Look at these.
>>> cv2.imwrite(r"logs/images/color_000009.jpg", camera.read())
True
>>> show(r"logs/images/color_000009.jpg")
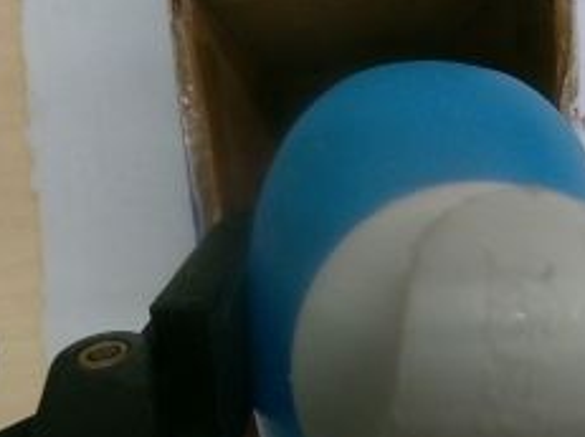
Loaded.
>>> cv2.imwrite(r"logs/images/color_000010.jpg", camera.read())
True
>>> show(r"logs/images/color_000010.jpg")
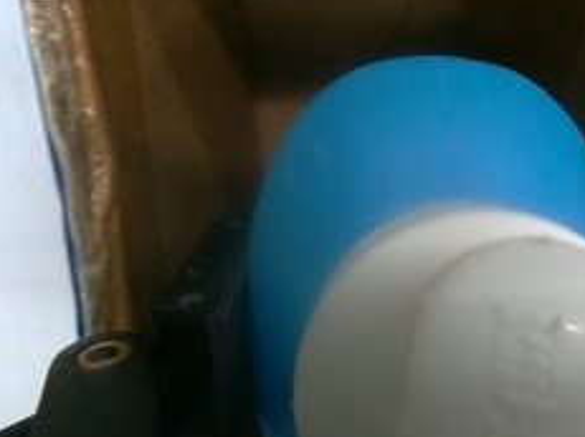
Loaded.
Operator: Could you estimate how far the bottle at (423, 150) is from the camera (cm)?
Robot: 7.0
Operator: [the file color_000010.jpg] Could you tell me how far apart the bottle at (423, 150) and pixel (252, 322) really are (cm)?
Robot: 3.6
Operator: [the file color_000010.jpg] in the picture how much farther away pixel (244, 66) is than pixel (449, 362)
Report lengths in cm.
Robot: 15.9
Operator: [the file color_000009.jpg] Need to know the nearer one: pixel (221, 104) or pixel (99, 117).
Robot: pixel (221, 104)
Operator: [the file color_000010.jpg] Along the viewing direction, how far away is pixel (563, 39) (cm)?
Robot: 12.5
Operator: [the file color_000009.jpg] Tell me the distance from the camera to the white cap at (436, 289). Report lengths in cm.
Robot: 5.7
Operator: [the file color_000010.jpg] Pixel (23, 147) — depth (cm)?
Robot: 26.2
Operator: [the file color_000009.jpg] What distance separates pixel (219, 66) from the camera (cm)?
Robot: 16.7
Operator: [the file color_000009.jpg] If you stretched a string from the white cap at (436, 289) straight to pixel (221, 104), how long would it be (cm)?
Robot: 12.2
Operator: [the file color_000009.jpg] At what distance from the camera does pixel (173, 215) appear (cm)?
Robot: 32.2
